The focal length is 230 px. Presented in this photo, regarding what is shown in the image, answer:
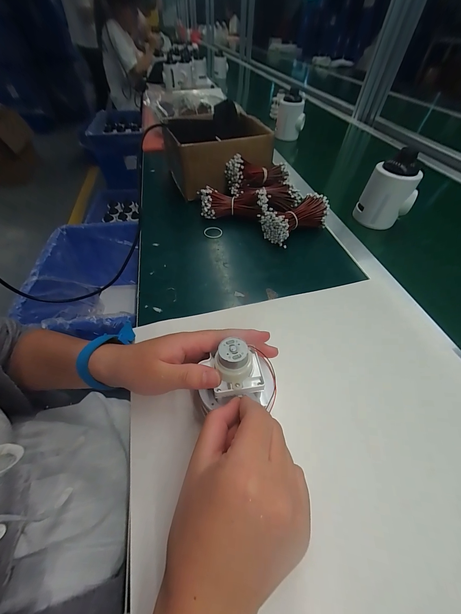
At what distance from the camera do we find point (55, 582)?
0.238m

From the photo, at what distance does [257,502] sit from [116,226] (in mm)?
816

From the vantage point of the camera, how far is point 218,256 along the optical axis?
1.307 feet

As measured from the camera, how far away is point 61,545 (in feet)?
0.837

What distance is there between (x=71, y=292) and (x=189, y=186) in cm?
55.3

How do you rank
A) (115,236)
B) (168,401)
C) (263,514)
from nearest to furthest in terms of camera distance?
1. (263,514)
2. (168,401)
3. (115,236)

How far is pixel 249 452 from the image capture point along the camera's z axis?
132mm

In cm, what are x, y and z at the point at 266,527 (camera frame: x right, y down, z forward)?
(1.8, 10.8, 11.5)

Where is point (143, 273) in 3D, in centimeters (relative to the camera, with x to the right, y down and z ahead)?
(-13.6, -5.2, 36.3)

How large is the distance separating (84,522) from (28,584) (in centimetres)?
5.5

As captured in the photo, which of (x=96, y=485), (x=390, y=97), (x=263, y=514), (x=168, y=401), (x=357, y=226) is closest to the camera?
(x=263, y=514)

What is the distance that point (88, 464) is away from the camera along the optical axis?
316 mm

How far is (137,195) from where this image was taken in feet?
4.549

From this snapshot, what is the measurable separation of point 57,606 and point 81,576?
0.023 meters

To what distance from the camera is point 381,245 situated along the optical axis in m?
0.480

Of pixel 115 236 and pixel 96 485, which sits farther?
pixel 115 236

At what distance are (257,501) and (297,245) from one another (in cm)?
37.4

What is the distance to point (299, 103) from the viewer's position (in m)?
0.716

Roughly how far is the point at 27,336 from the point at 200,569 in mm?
318

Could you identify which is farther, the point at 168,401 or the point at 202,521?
the point at 168,401

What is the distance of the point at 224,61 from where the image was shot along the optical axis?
1.238 meters

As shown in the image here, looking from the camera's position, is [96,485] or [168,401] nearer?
[168,401]

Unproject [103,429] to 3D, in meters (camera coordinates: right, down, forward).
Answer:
(-0.189, 0.182, 0.346)
